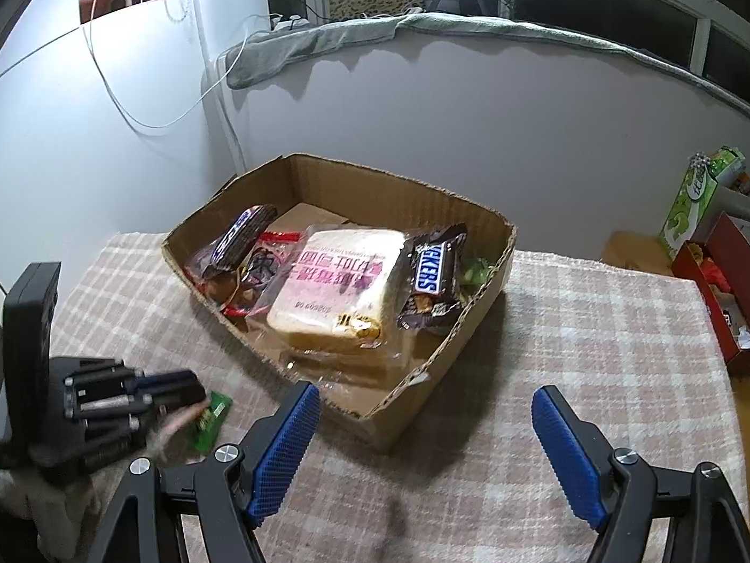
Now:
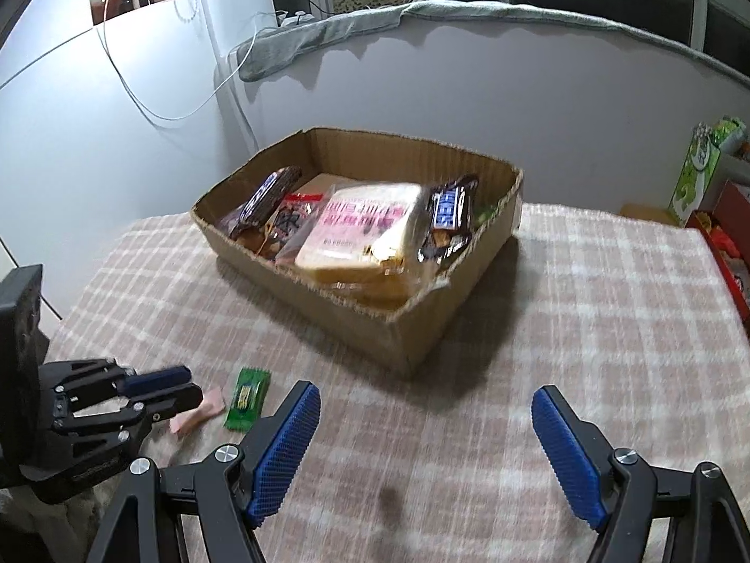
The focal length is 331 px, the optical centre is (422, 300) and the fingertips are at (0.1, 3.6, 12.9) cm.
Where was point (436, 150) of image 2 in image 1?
[422, 193]
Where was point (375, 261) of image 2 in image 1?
[350, 332]
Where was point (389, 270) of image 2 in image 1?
[365, 343]
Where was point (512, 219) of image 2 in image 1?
[501, 281]
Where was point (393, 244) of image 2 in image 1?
[370, 314]
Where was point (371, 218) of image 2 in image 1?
[348, 275]
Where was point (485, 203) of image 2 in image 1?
[473, 255]
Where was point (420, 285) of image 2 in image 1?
[398, 365]
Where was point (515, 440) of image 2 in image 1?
[491, 517]
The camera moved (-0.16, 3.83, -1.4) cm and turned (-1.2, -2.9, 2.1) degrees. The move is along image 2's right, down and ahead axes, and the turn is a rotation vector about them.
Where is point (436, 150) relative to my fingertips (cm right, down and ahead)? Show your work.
Match in image 1: (422, 193)
Lens distortion: too large to triangulate
Depth ≈ 26.2 cm
Right of the camera ≈ 1.1 cm
Down from the camera ≈ -12.8 cm
Offset = (right, down, depth) − fingertips = (1.1, -12.8, 26.2) − (0.1, 3.6, 12.9) = (1.0, -16.4, 13.3) cm
Between the fingers? no
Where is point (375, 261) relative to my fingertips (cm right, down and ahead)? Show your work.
Match in image 1: (350, 332)
Lens distortion: small
Corrected for the turn = (350, 332) rotated by (1.2, 2.9, -2.1) degrees = (369, 327)
Shift in y = 327 − 261 = 66 px
Pixels from centre = 327 − 300 = 27 px
Depth = (focal length × move down − pixels from centre × move ahead) / shift = (331 × 3.83 − 27 × (-1.4)) / 66 = (1267.73 − (-37.8)) / 66 = 1305.53 / 66 = 19.8 cm
Right of the camera = (x − centre x) × depth / focal length = (375 − 422) × 19.8 / 331 = -2.8 cm
Down from the camera = (y − centre y) × depth / focal length = (261 − 300) × 19.8 / 331 = -2.3 cm
Offset = (right, down, depth) − fingertips = (-2.8, -2.3, 19.8) − (0.1, 3.6, 12.9) = (-2.9, -5.9, 6.9) cm
Between the fingers? no
